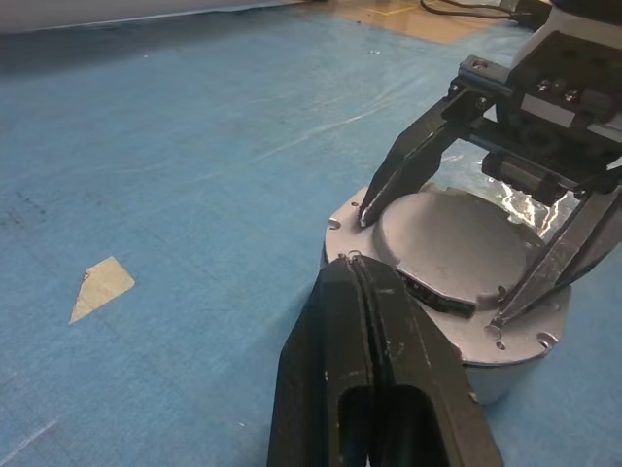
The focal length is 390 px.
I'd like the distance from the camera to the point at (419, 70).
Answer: Roughly 44.0 centimeters
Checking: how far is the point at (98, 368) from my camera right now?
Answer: Roughly 13.9 centimeters
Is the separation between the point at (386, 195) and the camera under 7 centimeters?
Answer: No
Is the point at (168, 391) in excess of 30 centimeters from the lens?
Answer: No
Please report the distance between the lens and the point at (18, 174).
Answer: Roughly 22.7 centimeters
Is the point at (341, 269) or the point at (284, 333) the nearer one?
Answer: The point at (341, 269)
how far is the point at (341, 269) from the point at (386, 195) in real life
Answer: Roughly 6.8 centimeters
